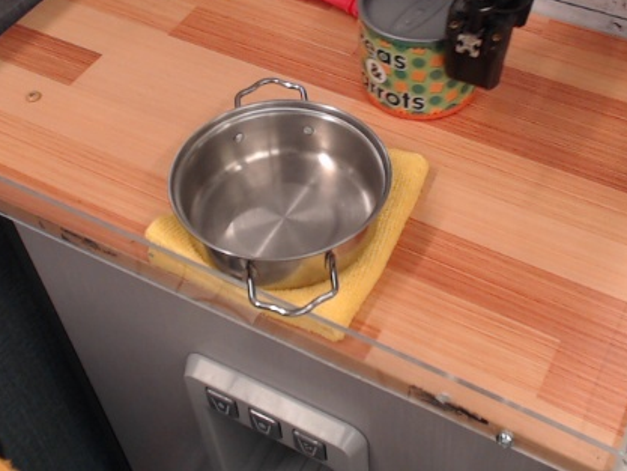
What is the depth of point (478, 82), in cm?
44.1
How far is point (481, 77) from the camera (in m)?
0.44
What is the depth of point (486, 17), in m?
0.40
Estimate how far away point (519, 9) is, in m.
0.48
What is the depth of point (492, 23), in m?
0.40
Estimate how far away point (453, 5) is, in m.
0.41
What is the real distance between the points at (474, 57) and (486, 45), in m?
0.02
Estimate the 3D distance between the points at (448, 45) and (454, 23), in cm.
1.4
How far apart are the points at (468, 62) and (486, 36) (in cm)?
2.8
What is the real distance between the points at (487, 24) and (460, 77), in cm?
4.5
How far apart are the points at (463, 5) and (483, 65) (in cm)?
3.7
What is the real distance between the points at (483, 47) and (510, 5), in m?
0.07
